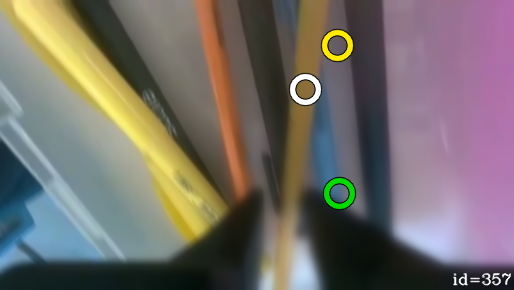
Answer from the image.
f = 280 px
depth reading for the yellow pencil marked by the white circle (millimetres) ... 81
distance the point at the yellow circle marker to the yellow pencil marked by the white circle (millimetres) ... 24
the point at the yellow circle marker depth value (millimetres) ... 93
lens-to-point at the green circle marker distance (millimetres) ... 106
